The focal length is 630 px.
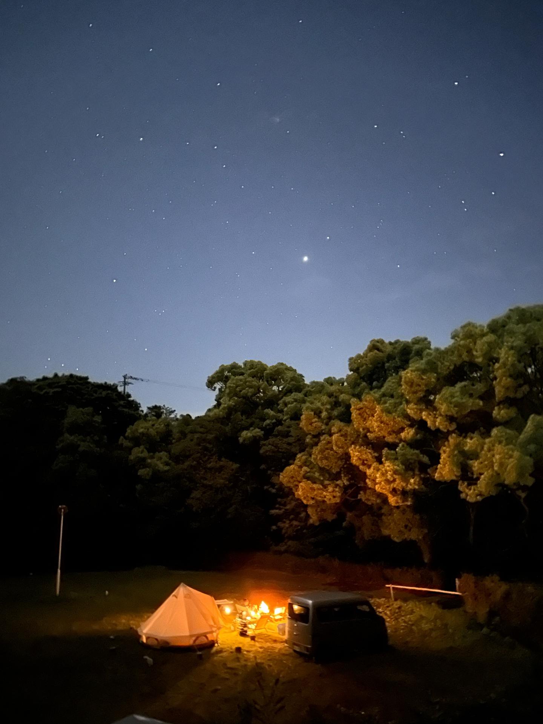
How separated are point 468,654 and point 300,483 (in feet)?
31.1

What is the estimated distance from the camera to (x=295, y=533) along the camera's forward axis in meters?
24.1

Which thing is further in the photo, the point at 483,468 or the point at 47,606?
the point at 47,606

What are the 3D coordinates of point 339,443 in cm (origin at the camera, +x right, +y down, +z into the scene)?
(211, 252, 1932)

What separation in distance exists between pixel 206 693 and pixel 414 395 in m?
9.17

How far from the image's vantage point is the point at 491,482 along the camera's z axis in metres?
14.1

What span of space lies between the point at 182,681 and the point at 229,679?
770 millimetres

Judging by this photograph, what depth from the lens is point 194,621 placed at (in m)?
12.5

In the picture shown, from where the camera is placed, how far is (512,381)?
14.1 meters

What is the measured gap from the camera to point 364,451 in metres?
18.4

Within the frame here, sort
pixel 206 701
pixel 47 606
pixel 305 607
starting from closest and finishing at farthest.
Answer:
pixel 206 701, pixel 305 607, pixel 47 606

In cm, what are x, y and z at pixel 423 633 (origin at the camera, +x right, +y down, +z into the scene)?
(328, 588, 1345)

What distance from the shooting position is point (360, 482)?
2018 centimetres

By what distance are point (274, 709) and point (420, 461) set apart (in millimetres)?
11451

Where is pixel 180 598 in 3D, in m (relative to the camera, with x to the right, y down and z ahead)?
(-1.88, 4.86, 12.84)

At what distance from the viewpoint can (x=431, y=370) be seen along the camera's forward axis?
16.0m

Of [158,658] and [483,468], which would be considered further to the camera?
[483,468]

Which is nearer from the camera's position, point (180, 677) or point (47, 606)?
point (180, 677)

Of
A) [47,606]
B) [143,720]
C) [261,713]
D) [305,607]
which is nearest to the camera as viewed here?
[261,713]

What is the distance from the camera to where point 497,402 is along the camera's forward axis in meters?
14.7

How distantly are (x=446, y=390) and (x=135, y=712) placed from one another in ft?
32.8

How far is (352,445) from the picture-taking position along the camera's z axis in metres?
18.8

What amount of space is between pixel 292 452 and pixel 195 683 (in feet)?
46.5
